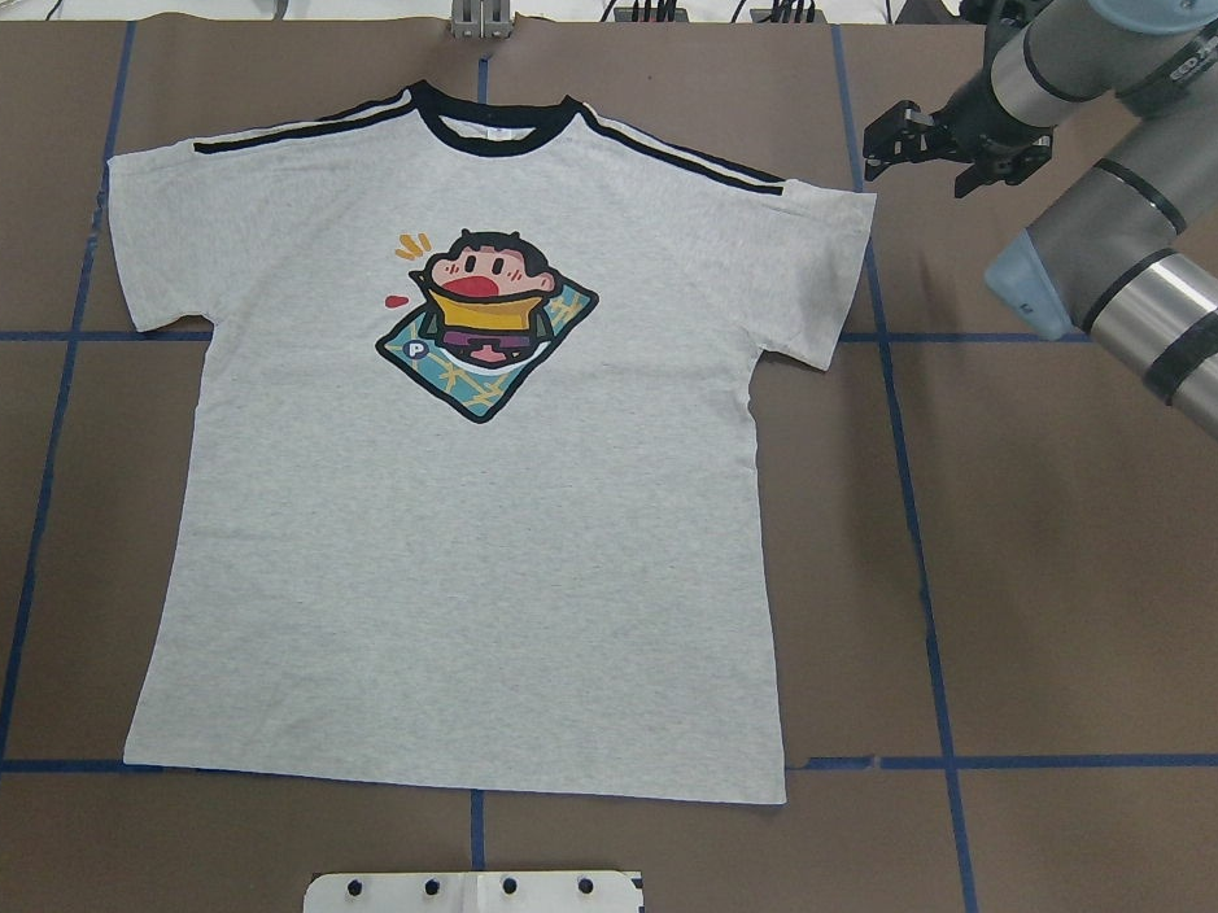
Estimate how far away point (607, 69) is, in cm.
102.1
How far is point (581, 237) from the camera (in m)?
0.94
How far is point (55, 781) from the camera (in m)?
0.75
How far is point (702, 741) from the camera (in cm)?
76.3
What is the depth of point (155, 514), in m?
0.83
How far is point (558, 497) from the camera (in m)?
0.84
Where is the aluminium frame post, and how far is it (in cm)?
(481, 8), 99.2 cm
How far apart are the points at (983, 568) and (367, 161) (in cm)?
72.9
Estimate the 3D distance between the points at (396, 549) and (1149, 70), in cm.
66.3
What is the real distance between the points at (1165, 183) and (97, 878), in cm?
93.0
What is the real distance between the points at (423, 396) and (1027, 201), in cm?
67.8
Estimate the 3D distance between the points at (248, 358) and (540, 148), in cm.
38.2
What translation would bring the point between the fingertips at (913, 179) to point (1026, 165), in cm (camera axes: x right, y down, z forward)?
6.4, 1.0, -7.7
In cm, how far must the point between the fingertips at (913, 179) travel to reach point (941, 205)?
10.8
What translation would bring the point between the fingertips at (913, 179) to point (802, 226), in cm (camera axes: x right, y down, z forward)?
-8.5, 2.9, 6.8
